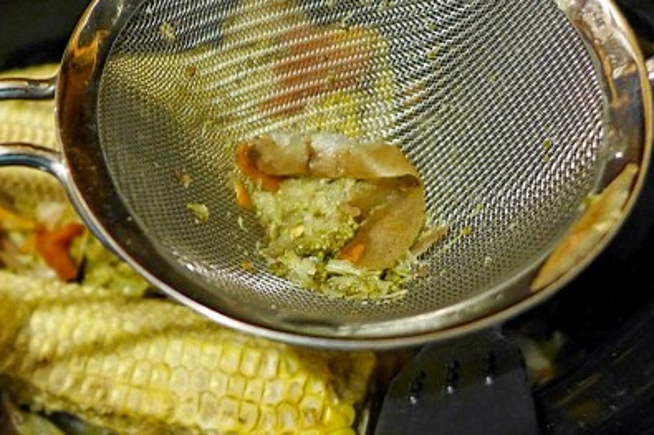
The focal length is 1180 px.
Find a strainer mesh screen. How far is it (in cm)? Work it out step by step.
Pixel: (358, 78)
Edge pixels: (100, 88), (601, 113)
Span in pixels = sqrt((601 - 100)**2 + (113 - 88)**2) = 502 px
True span ~ 14.6 cm
Distance from the camera = focal length * true span / span in pixels = 1180 * 14.6 / 502 = 34.3 cm
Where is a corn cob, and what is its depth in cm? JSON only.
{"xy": [111, 359], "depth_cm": 32.3}
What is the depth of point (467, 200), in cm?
33.0
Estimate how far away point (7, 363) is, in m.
0.33
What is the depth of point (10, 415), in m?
0.34
